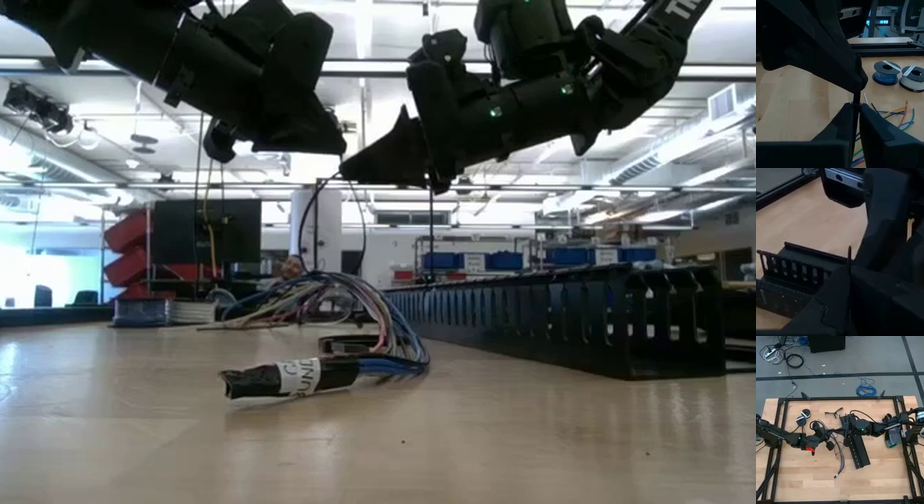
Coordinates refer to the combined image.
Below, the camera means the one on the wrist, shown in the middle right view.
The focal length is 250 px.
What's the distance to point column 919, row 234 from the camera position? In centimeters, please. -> Roughly 12.9 cm from the viewpoint.
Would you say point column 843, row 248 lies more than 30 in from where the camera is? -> No
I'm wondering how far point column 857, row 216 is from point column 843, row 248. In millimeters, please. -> 100 mm or so.
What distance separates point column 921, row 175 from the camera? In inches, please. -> Approximately 6.0 in.
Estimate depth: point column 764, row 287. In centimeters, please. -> About 27.3 cm from the camera.
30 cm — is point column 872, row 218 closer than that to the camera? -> Yes
